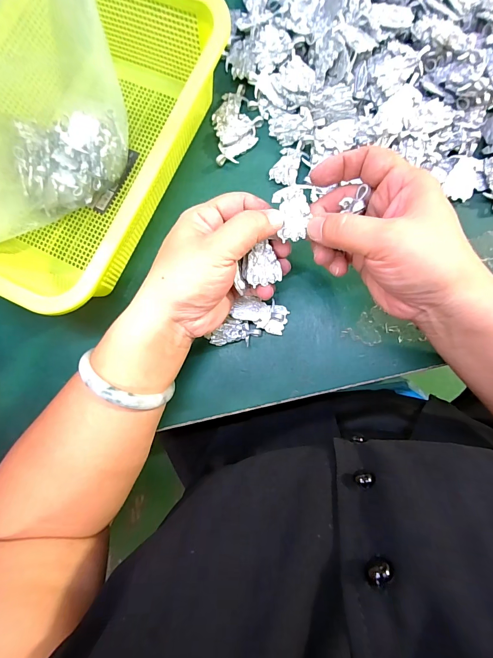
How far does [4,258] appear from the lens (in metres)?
0.275

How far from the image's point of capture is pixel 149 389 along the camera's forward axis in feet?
0.734

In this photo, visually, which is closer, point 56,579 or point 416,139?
point 56,579

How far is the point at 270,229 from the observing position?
0.205 metres

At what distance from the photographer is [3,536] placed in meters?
0.212

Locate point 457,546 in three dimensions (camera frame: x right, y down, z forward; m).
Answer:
(0.088, 0.091, 0.137)

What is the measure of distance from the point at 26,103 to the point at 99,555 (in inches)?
14.94

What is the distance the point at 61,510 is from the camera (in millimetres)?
216

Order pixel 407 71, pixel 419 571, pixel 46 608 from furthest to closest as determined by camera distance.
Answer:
pixel 407 71
pixel 46 608
pixel 419 571

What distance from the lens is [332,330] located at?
0.890 feet

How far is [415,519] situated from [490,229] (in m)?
0.239

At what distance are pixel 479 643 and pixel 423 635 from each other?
17 mm

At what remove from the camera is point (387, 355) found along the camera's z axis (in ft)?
0.865

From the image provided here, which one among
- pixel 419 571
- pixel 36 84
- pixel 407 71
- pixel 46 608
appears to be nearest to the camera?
pixel 419 571

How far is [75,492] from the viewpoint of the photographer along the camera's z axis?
0.217 m

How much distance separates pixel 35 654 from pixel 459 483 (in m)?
0.221

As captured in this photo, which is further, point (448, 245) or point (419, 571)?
point (448, 245)

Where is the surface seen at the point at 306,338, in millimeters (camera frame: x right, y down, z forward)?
(50, 8, 273)

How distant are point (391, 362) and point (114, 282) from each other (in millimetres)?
245

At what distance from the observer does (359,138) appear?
26.9cm

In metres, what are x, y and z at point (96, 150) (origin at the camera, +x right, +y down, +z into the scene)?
(-0.128, -0.152, 0.279)

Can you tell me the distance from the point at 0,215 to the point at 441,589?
364 millimetres

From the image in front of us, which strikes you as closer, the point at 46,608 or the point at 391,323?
the point at 46,608
